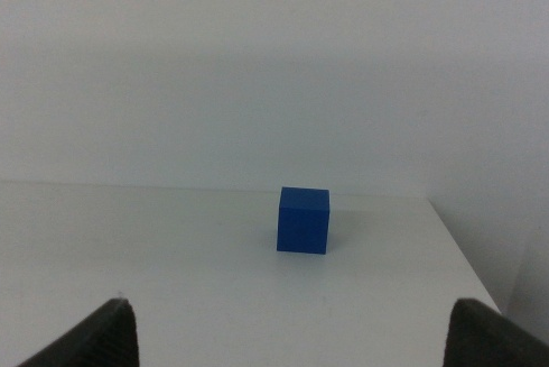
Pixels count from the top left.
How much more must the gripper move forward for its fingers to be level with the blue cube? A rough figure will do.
14 inches
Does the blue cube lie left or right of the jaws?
right
